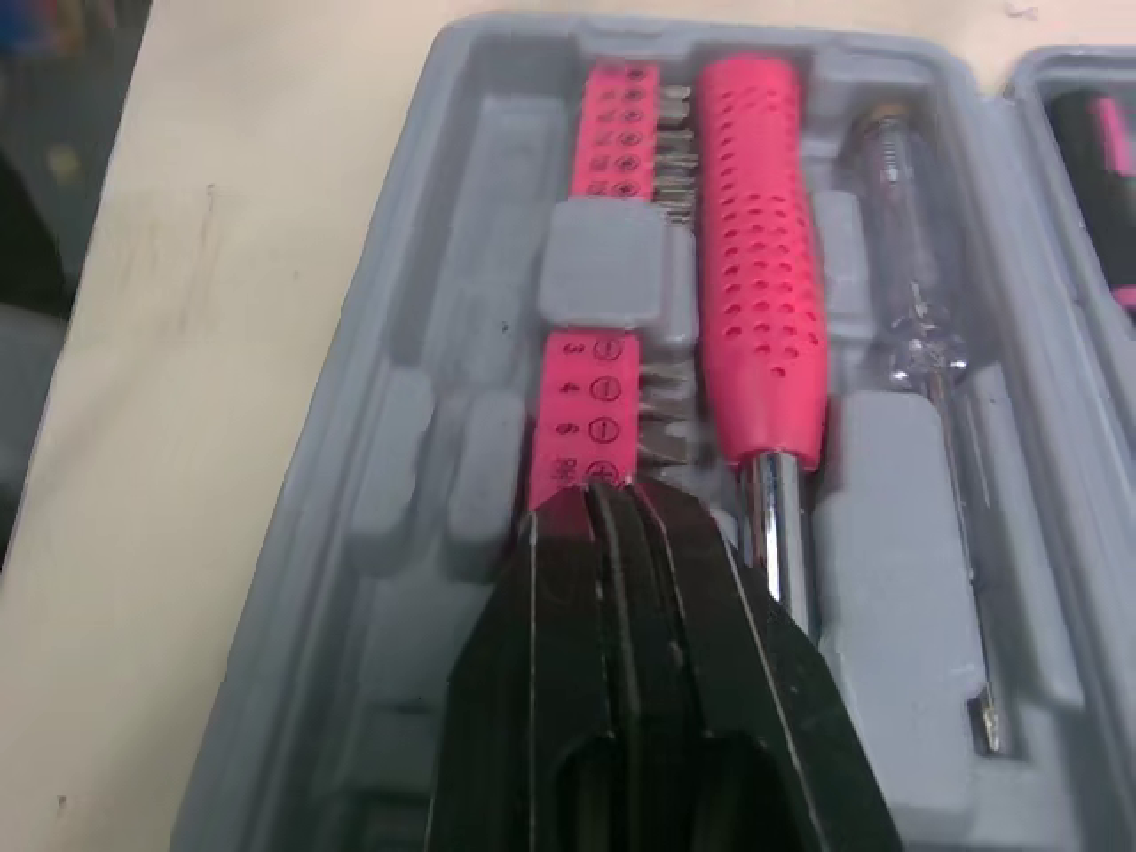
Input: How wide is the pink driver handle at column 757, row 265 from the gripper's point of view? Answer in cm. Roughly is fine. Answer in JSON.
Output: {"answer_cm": 2}
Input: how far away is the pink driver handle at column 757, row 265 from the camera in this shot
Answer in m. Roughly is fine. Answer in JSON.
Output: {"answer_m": 0.13}
